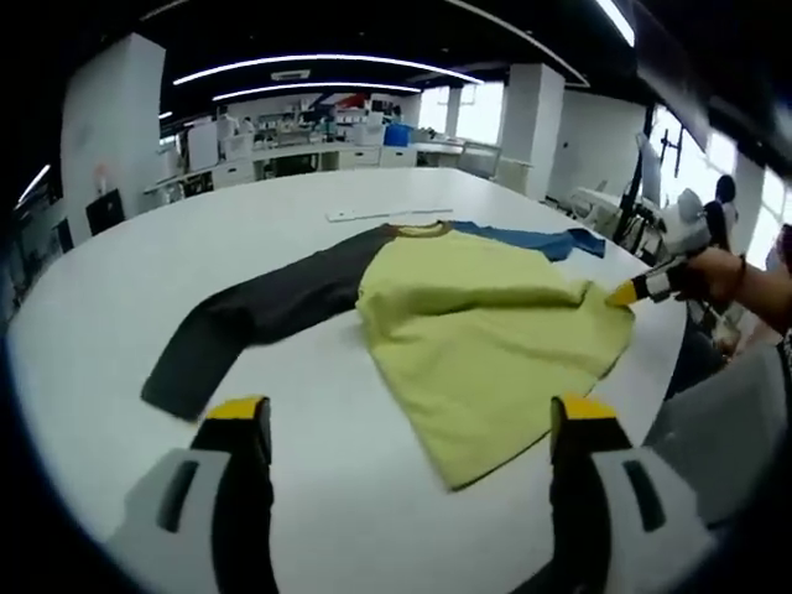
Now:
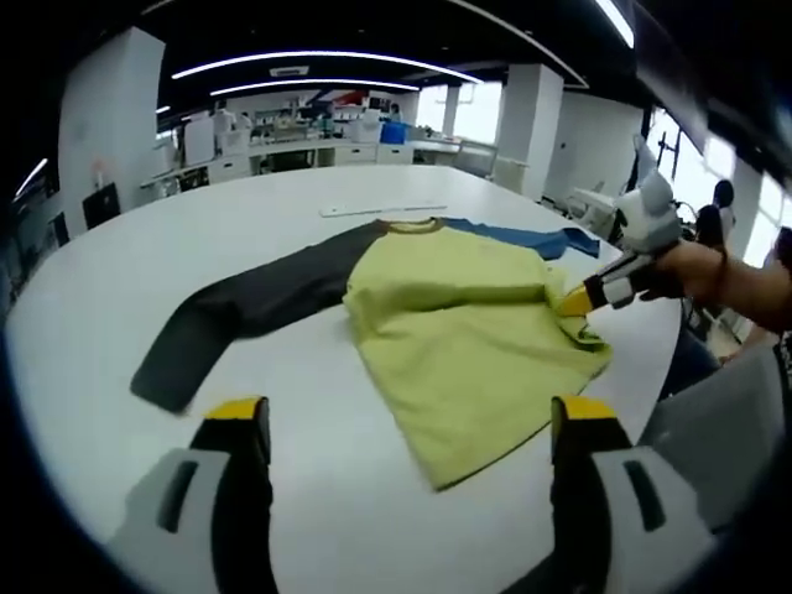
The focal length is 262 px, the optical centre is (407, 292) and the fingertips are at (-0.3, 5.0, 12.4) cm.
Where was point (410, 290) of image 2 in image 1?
[421, 294]
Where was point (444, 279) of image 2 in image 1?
[454, 282]
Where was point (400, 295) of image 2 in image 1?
[412, 299]
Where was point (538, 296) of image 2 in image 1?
[549, 298]
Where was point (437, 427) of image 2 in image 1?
[450, 429]
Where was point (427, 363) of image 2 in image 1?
[440, 366]
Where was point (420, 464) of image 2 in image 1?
[434, 465]
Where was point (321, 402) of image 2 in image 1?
[335, 408]
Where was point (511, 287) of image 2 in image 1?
[521, 289]
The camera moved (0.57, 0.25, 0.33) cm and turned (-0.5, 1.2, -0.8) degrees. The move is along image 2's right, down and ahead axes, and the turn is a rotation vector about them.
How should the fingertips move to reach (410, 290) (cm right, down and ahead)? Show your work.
Match in image 1: (421, 294)
Lens distortion: small
Without the rotation = (421, 294) rotated by (0.5, -1.2, 0.8) degrees = (415, 292)
Disparity in x = 415 - 410 = 5 px, too small to triangulate
Depth by eye ~ 27.0 cm
Right of the camera = (x - centre x) * depth / focal length = (410 - 407) * 27.0 / 262 = 0.3 cm
Down from the camera = (y - centre y) * depth / focal length = (290 - 292) * 27.0 / 262 = -0.2 cm
From the fingertips = (right, down, depth) - fingertips = (0.3, -0.2, 27.0) - (-0.3, 5.0, 12.4) = (0.6, -5.2, 14.6) cm
Would the fingertips close on that exact spot? no
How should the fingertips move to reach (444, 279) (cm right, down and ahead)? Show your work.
Match in image 1: (454, 282)
Lens distortion: small
Without the rotation = (454, 282) rotated by (0.5, -1.2, 0.8) degrees = (449, 280)
Disparity in x = 449 - 444 = 5 px, too small to triangulate
Depth by eye ~ 29.7 cm
Right of the camera = (x - centre x) * depth / focal length = (444 - 407) * 29.7 / 262 = 4.2 cm
Down from the camera = (y - centre y) * depth / focal length = (279 - 292) * 29.7 / 262 = -1.5 cm
From the fingertips = (right, down, depth) - fingertips = (4.2, -1.5, 29.7) - (-0.3, 5.0, 12.4) = (4.5, -6.5, 17.3) cm
Would the fingertips close on that exact spot? no
